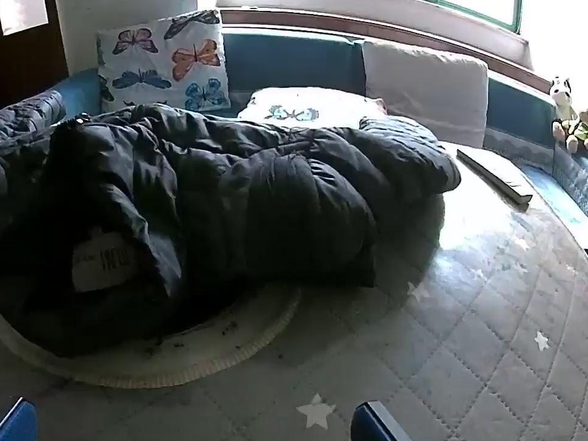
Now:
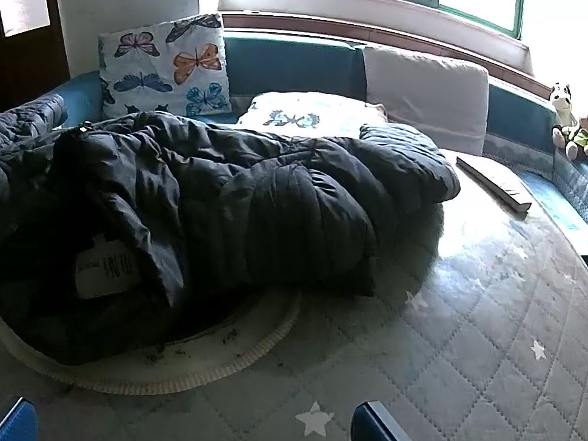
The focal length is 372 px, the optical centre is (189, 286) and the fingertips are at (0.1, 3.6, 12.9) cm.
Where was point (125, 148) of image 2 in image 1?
[122, 140]
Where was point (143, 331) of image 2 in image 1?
[141, 324]
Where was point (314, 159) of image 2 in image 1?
[313, 148]
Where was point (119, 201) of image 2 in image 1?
[116, 191]
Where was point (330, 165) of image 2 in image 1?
[329, 154]
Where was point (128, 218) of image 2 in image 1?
[125, 209]
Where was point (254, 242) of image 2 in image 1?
[252, 233]
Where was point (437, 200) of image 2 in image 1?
[438, 190]
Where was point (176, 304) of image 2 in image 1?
[174, 294]
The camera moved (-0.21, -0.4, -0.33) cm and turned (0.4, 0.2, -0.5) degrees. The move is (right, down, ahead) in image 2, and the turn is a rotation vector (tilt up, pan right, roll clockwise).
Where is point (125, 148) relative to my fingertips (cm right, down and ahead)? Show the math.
In image 1: (122, 140)
Lens distortion: small
Corrected for the turn = (122, 140) rotated by (-0.4, -0.2, 0.5) degrees = (122, 142)
Disparity in y = 142 - 148 = -6 px, too small to triangulate
Estimated depth ≈ 25.3 cm
Right of the camera ≈ -4.6 cm
Down from the camera ≈ -9.9 cm
From the fingertips = (right, down, depth) - fingertips = (-4.6, -9.9, 25.3) - (0.1, 3.6, 12.9) = (-4.7, -13.5, 12.4) cm
Between the fingers? no
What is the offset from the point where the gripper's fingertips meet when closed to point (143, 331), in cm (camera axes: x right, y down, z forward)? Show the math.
In image 1: (141, 324)
Lens distortion: small
Corrected for the turn = (141, 324) rotated by (-0.4, -0.2, 0.5) degrees = (139, 326)
Disparity in y = 326 - 331 = -5 px, too small to triangulate
Estimated depth ≈ 22.9 cm
Right of the camera = (x - centre x) * depth / focal length = (143 - 189) * 22.9 / 372 = -2.8 cm
Down from the camera = (y - centre y) * depth / focal length = (331 - 286) * 22.9 / 372 = 2.8 cm
From the fingertips = (right, down, depth) - fingertips = (-2.8, 2.8, 22.9) - (0.1, 3.6, 12.9) = (-2.9, -0.8, 10.0) cm
Between the fingers? no
